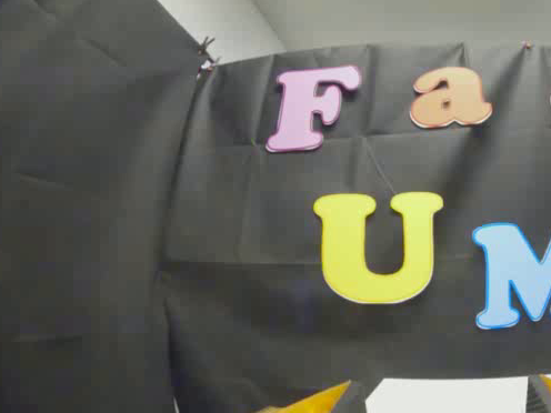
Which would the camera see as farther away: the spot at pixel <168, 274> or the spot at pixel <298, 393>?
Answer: spot at pixel <168, 274>
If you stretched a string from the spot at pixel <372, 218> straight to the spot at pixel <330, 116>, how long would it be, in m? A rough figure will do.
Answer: 0.42
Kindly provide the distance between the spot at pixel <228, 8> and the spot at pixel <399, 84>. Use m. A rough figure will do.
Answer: 1.71
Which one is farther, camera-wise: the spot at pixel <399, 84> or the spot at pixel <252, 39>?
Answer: spot at pixel <252, 39>
